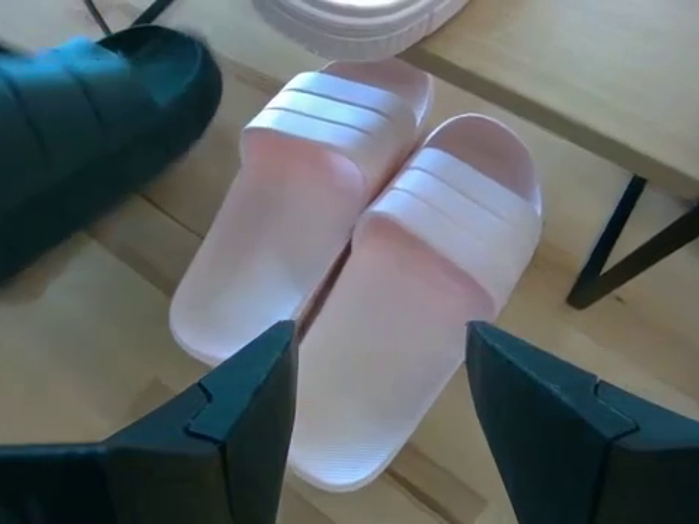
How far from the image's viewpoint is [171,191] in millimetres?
345

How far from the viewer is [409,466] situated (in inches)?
10.84

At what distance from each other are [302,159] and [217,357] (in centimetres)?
13.1

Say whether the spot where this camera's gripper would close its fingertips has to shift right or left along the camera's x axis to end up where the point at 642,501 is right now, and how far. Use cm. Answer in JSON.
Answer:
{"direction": "right", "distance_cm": 2.4}

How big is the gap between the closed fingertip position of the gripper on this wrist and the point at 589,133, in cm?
12.6

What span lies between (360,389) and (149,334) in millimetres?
146

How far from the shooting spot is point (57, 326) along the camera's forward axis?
0.313 meters

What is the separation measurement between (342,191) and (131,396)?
0.184 m

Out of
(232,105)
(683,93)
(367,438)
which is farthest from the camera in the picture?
(232,105)

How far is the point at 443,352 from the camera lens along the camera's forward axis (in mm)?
270

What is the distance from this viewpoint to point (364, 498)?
0.271 meters

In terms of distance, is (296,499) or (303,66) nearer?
(296,499)

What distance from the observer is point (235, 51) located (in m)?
0.387

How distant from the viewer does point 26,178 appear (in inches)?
6.47

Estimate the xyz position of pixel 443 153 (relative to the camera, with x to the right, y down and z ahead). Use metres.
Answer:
(0.058, -0.067, 0.294)

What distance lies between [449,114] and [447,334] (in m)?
0.175

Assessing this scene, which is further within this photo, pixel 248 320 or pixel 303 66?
pixel 303 66

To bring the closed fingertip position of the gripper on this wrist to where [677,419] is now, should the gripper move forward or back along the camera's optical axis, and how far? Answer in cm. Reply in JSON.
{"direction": "back", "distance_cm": 4.4}

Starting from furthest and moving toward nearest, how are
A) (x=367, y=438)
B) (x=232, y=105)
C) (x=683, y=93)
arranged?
1. (x=232, y=105)
2. (x=367, y=438)
3. (x=683, y=93)

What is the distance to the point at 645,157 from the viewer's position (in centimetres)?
17.2

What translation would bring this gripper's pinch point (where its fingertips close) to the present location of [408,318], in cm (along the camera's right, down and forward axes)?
(2.4, 1.4, 16.8)

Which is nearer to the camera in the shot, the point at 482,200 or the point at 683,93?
the point at 683,93

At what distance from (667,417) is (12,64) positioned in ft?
0.733

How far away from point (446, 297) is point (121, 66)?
198 millimetres

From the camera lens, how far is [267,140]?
0.988ft

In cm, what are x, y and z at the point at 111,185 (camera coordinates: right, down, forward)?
(-9.3, -3.0, 18.5)

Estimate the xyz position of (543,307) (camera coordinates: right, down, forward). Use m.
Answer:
(0.125, 0.029, 0.304)
